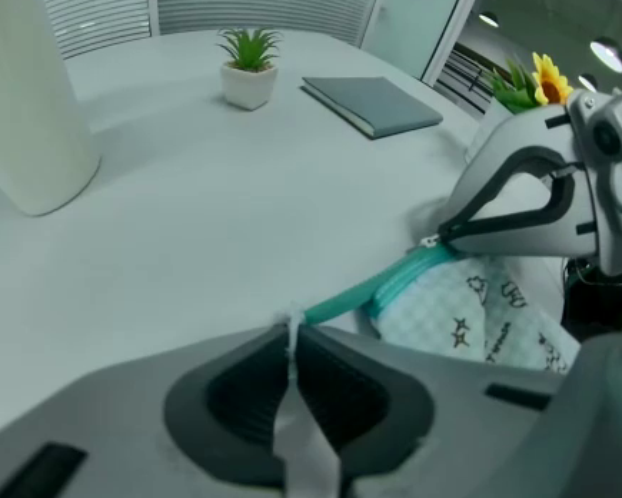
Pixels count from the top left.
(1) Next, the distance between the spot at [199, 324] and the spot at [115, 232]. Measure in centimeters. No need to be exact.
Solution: 8 cm
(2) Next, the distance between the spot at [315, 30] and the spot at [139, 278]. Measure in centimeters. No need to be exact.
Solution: 126 cm
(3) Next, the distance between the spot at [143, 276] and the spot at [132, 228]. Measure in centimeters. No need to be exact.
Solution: 4 cm
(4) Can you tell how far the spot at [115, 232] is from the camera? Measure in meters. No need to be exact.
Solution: 0.11 m
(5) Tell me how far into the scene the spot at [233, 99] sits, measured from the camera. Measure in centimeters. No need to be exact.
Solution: 19 cm
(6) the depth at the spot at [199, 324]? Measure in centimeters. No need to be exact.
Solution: 10 cm
